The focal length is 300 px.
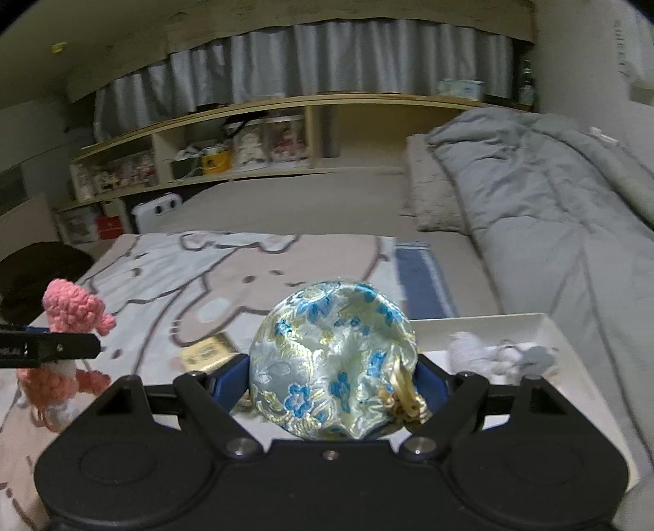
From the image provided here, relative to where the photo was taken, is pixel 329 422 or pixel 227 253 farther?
pixel 227 253

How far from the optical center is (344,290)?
13.9 centimetres

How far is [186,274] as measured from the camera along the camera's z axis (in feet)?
1.819

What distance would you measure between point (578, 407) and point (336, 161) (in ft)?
3.852

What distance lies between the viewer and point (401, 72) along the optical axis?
106.1 centimetres

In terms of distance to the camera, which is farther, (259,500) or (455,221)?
(455,221)

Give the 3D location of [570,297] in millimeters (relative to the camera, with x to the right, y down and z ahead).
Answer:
(325, 17, 325)

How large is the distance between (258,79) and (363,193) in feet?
2.741

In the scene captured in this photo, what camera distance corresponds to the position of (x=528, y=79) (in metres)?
0.879

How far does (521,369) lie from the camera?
0.971ft

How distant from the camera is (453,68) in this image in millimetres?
1017

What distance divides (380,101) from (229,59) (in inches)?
32.48

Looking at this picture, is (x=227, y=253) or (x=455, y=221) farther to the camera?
(x=455, y=221)

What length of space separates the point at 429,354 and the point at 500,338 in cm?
10.4

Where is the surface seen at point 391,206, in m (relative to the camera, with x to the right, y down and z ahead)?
(0.168, -0.227, 0.856)

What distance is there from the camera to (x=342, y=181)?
101.3 cm

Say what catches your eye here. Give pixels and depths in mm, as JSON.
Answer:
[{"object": "round brocade pouch", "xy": [331, 364], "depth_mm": 122}, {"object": "small yellowish packet", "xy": [209, 351], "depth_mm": 360}]

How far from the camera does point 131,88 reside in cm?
116.1
